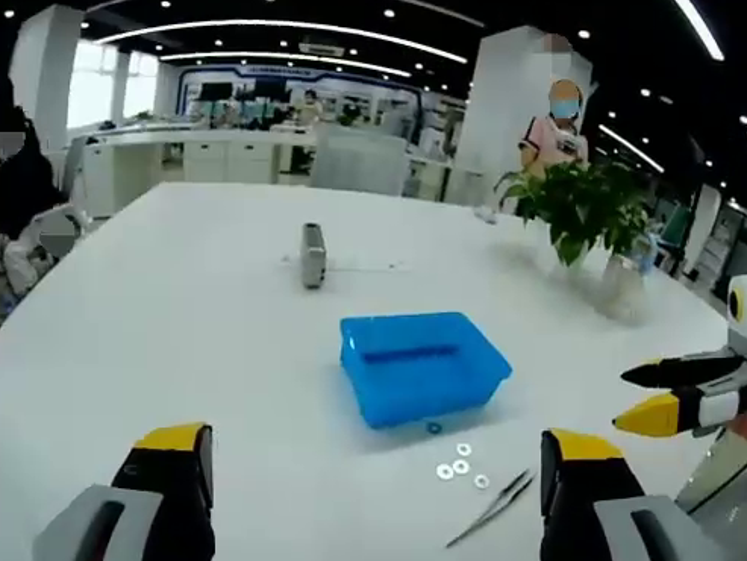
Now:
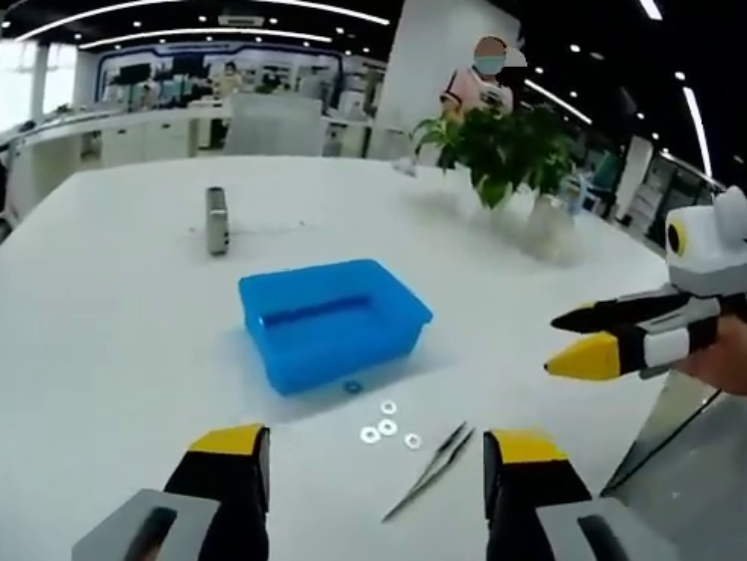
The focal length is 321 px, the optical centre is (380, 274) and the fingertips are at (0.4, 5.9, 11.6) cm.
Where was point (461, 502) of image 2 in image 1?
[517, 536]
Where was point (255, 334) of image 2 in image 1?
[351, 372]
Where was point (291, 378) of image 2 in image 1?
[383, 415]
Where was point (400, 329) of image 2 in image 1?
[481, 381]
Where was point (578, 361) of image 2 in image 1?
[642, 419]
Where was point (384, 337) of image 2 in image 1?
[466, 386]
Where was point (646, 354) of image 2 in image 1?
[700, 414]
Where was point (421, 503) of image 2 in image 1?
[482, 535]
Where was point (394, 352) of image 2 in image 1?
[474, 401]
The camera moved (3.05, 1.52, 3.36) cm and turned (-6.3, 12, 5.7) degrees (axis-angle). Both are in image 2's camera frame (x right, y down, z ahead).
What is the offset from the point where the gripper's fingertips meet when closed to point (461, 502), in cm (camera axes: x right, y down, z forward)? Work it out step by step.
In image 1: (517, 536)
Lens distortion: too large to triangulate
Depth by eye ~ 20.3 cm
Right of the camera ~ 6.4 cm
Down from the camera ~ 18.2 cm
Offset = (right, down, depth) - fingertips = (6.4, 18.2, 20.3) - (0.4, 5.9, 11.6) = (6.0, 12.3, 8.7) cm
If I closed now, would that point be between the fingertips? no
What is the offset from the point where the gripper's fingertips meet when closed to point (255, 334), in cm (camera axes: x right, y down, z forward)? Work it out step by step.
In image 1: (351, 372)
Lens distortion: too large to triangulate
Depth by eye ~ 27.8 cm
Right of the camera ~ -11.6 cm
Down from the camera ~ 5.5 cm
Offset = (right, down, depth) - fingertips = (-11.6, 5.5, 27.8) - (0.4, 5.9, 11.6) = (-12.0, -0.4, 16.2) cm
If I closed now, would that point be between the fingertips? no
